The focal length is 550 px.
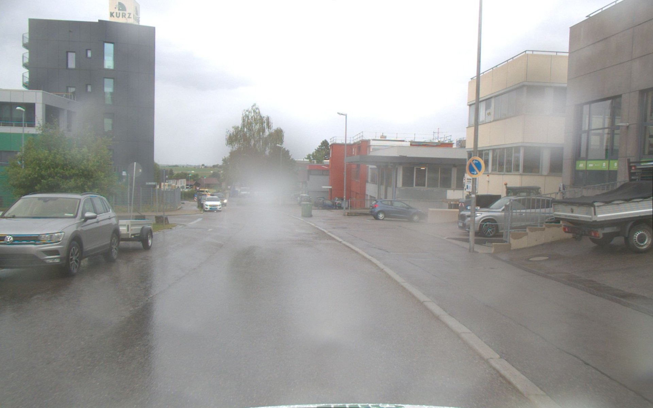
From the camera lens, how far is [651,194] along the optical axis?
1259 cm

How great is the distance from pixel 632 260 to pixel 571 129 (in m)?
15.2

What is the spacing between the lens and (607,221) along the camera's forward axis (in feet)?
41.1

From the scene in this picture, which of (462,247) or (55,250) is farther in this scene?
(462,247)

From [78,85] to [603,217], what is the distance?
67.0 meters

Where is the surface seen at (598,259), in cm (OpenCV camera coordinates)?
(614, 129, 1266)

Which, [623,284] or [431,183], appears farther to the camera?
[431,183]

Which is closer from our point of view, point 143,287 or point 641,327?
point 641,327

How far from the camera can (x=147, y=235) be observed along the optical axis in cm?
1692

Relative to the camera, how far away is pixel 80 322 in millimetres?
6947

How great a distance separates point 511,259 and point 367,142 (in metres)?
59.8

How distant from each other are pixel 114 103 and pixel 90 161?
49.2 m

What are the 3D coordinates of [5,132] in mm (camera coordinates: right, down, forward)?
(-33197, -6633, 55845)

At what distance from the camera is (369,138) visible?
74.6 meters

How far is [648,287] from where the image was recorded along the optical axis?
9252 mm

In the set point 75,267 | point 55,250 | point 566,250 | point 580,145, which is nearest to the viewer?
point 55,250

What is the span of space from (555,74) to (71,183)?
25581 mm

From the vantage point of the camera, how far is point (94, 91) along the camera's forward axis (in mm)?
66906

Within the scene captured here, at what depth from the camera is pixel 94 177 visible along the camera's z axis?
20.3 meters

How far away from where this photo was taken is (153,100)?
68271 mm

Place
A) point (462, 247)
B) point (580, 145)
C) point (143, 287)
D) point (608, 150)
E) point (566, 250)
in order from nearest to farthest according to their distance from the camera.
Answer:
point (143, 287), point (566, 250), point (462, 247), point (608, 150), point (580, 145)

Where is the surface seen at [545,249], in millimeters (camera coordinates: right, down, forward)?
(5759, 1264, 14848)

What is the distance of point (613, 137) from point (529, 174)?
8.35m
